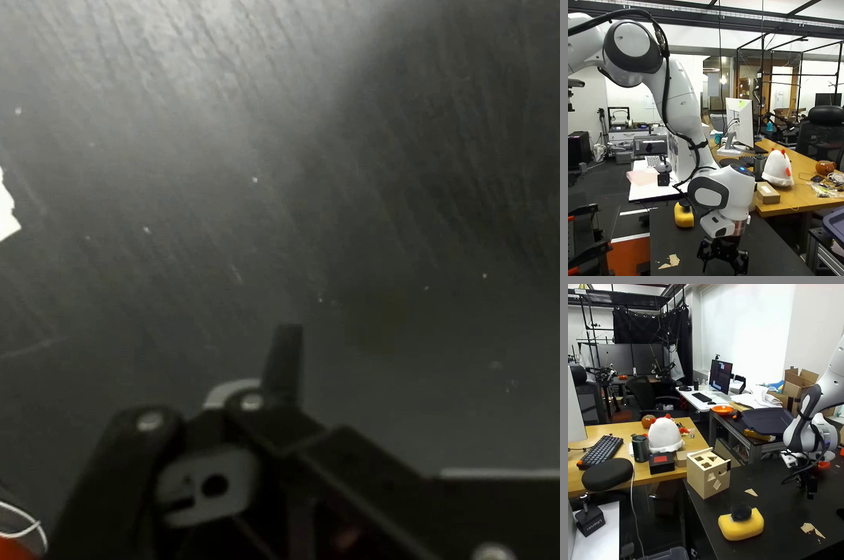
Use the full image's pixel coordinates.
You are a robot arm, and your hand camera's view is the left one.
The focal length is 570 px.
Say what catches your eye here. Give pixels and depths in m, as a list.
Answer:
- black table (391, 233): 0.167 m

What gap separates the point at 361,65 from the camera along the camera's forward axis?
0.150 meters

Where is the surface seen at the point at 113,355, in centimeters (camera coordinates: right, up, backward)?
(-5.8, -2.7, -21.0)

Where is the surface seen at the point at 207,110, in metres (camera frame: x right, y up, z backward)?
(-0.020, 0.048, -0.166)

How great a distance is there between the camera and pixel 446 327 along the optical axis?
0.174 meters

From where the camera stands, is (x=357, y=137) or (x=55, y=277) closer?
(x=357, y=137)

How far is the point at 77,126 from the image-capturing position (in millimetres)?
178

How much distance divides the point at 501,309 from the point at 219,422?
0.097 m

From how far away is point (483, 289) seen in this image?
166mm

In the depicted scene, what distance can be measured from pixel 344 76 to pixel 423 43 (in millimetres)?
22

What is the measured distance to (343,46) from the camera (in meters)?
0.150

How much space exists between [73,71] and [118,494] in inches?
5.02

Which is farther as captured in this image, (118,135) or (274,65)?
(118,135)

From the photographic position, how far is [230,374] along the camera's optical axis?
7.93 inches

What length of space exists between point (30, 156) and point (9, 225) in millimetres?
26

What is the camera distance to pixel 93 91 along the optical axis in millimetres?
173

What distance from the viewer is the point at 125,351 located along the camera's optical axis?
0.684 ft

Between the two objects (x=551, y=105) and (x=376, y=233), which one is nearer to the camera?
(x=551, y=105)
